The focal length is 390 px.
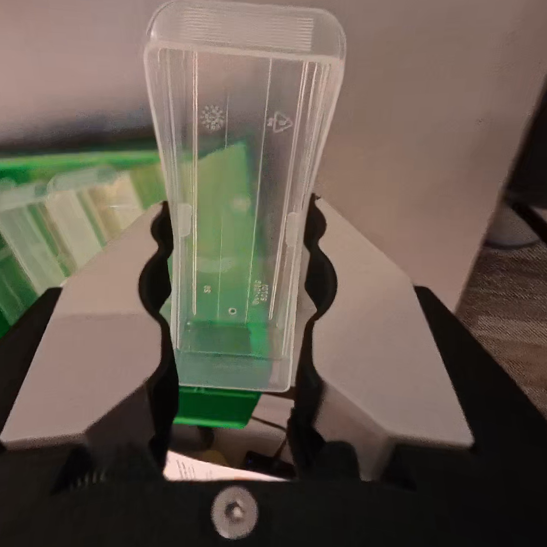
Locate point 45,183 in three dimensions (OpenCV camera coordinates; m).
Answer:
(-0.185, -0.073, 0.291)

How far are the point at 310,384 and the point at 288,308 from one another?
9.1cm

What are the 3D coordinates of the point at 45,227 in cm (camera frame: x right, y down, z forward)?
(-21.6, -4.3, 34.1)

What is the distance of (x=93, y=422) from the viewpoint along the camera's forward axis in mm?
63

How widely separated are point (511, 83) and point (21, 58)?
34.0 centimetres

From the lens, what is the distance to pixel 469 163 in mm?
274

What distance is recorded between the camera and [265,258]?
0.152m

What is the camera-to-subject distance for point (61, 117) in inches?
11.30

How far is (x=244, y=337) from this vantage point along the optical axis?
16.7 centimetres

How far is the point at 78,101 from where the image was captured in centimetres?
27.9

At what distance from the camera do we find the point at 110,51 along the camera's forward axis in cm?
25.7

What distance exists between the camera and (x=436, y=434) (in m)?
0.067

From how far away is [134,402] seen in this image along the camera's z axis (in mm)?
67

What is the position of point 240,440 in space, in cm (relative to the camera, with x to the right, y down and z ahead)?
(-4.4, 19.6, 47.6)
